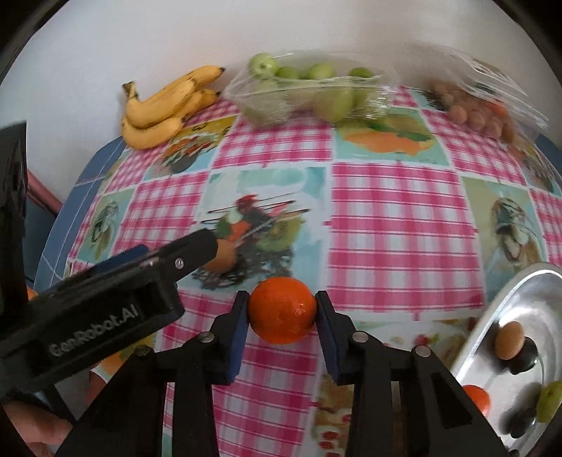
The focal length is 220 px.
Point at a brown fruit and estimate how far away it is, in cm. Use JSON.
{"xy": [223, 262], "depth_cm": 14.4}
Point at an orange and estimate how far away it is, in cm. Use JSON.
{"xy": [281, 305], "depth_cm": 9.9}
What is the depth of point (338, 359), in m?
0.07
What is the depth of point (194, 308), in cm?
15.0
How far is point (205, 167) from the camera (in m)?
0.22
